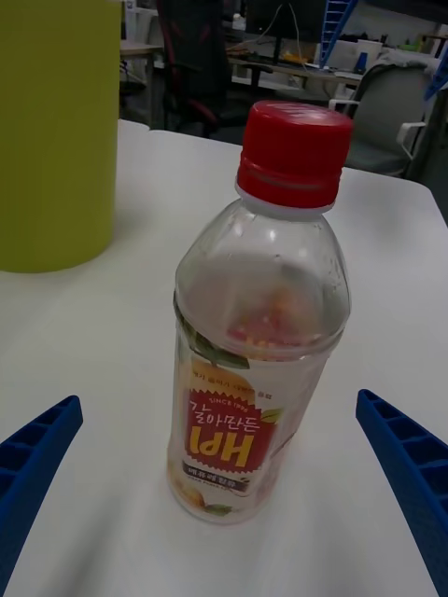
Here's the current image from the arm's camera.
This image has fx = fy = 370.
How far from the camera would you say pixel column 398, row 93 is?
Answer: 83.3 inches
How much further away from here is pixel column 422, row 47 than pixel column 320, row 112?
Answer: 139.8 inches
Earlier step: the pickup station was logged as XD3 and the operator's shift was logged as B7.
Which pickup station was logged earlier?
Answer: Station XD3
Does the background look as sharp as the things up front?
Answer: No, the background with the chairs and desks looks darker and blurrier than the foreground.
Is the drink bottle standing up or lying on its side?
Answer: The bottle is standing upright on the white table.
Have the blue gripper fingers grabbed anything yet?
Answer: No, the blue fingers are apart and don't appear to be holding anything.
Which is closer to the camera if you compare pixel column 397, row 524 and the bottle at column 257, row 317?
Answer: the bottle at column 257, row 317
